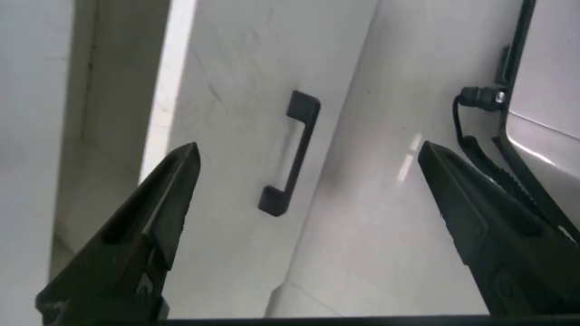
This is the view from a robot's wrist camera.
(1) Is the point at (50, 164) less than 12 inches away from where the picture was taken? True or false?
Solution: True
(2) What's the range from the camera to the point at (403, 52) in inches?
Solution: 23 inches
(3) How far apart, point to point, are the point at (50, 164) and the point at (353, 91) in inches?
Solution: 22 inches
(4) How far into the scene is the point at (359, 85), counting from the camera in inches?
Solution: 25 inches
